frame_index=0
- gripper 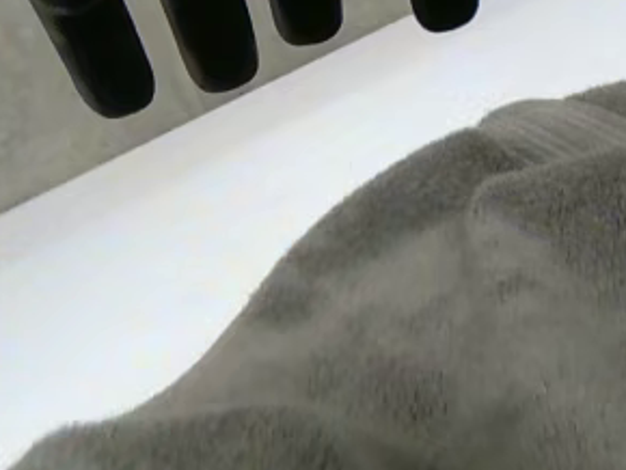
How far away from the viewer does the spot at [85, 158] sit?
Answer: 76.6 cm
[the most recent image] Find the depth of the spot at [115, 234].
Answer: 60.2 cm
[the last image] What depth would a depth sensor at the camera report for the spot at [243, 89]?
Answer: 79.3 cm
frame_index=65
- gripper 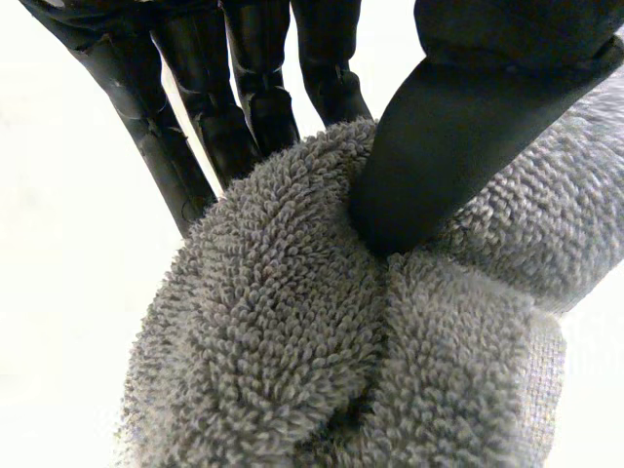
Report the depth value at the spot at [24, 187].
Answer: 61.8 cm
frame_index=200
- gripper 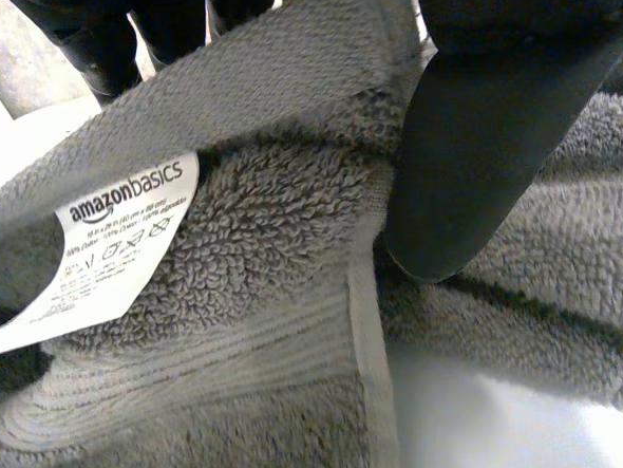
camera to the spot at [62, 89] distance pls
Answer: 64.5 cm
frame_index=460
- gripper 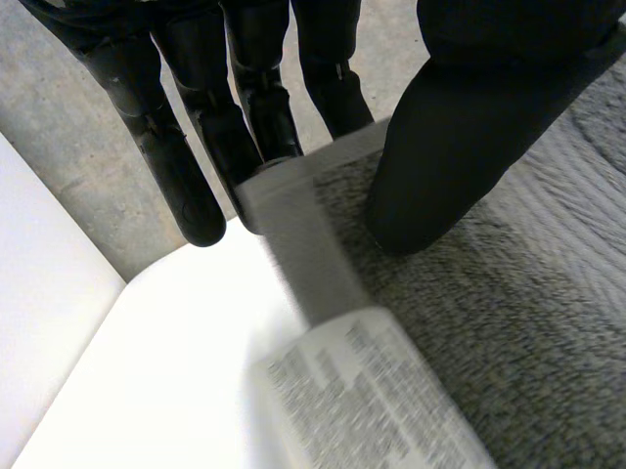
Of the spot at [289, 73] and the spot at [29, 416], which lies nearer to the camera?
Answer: The spot at [29, 416]
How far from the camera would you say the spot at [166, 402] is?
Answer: 23.2 cm
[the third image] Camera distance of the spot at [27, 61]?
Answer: 61.9 cm
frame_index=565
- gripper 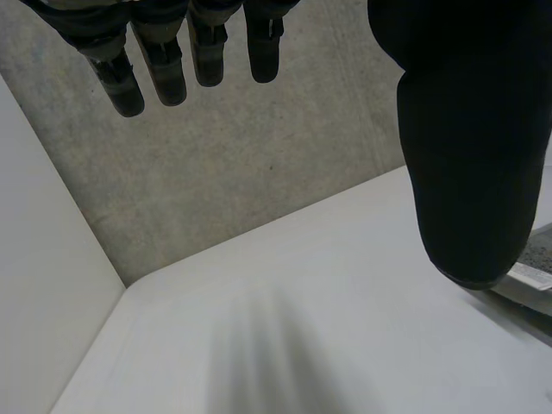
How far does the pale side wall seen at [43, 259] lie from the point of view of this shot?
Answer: 47.0 cm
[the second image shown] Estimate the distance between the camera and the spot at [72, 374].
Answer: 60.2 cm
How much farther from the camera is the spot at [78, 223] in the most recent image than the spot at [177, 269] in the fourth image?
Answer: 14.9 cm
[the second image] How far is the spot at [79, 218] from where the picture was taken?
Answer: 66.3 cm
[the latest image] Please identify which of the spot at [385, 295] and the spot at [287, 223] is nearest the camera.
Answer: The spot at [385, 295]
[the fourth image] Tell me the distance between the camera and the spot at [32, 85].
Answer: 43.4 cm
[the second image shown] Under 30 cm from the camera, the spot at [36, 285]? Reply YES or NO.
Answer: NO
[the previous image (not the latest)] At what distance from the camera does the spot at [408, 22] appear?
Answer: 47.1 cm
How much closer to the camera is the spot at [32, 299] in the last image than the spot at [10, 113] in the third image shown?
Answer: 22.8 cm
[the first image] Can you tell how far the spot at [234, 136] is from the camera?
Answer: 70.5 cm
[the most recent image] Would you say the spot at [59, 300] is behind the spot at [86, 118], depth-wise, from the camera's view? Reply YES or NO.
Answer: NO
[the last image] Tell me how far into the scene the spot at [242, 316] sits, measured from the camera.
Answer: 40.0 cm
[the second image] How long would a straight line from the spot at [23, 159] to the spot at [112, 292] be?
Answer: 26.4 cm
